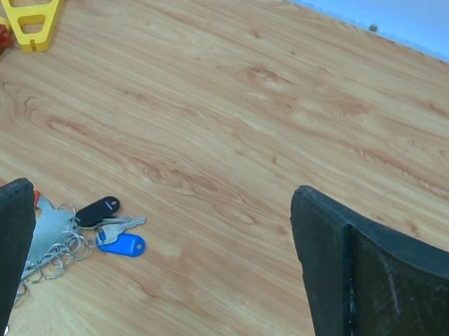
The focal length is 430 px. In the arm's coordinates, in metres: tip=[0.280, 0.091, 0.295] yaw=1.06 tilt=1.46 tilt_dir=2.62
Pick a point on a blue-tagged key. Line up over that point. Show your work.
Blue-tagged key: pixel (129, 245)
Where the gripper would land: (155, 330)
Gap right in the image ≈ -0.028 m
Gap up in the image ≈ 0.076 m
Image right, in the arm's axes = (cos(yaw), sin(yaw)) = (cos(1.06), sin(1.06)) = (0.489, 0.872)
Image up, in the arm's axes = (-sin(yaw), cos(yaw)) = (-0.872, 0.489)
Move = gap right × image right + gap up × image up = -0.028 × (0.489, 0.872) + 0.076 × (-0.872, 0.489) = (-0.080, 0.013) m
Goal = tip + move = (0.280, 0.091) + (-0.080, 0.013) = (0.200, 0.104) m
Length of the move = √((-0.080)² + 0.013²) = 0.081 m
Lined up already (within 0.02 m)? 0.081 ≥ 0.02, so no
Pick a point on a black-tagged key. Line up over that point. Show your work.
Black-tagged key: pixel (103, 207)
Where the gripper would land: (155, 330)
Gap right in the image ≈ -0.056 m
Gap up in the image ≈ 0.114 m
Image right, in the arm's axes = (cos(yaw), sin(yaw)) = (cos(1.06), sin(1.06)) = (0.489, 0.872)
Image up, in the arm's axes = (-sin(yaw), cos(yaw)) = (-0.872, 0.489)
Move = gap right × image right + gap up × image up = -0.056 × (0.489, 0.872) + 0.114 × (-0.872, 0.489) = (-0.127, 0.007) m
Goal = tip + move = (0.280, 0.091) + (-0.127, 0.007) = (0.153, 0.098) m
Length of the move = √((-0.127)² + 0.007²) = 0.127 m
Lined up already (within 0.02 m)? 0.127 ≥ 0.02, so no
